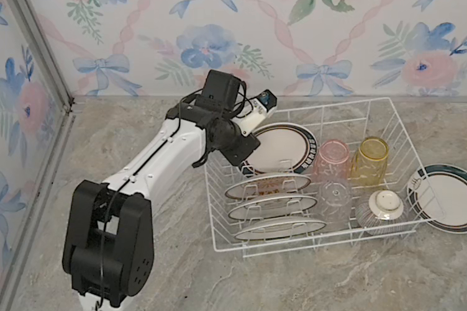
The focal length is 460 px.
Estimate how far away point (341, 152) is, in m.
0.98
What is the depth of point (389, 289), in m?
0.91
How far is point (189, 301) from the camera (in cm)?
89.0
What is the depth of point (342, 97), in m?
1.27
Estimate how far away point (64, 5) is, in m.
1.04
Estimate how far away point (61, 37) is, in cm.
112.1
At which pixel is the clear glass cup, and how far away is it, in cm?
(233, 279), 92.1 cm
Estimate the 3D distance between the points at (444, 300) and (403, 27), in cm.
61.8
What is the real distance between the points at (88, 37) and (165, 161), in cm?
65.2
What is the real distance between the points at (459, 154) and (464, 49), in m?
0.26
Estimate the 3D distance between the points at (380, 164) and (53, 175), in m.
0.76
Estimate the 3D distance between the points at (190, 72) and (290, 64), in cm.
26.1
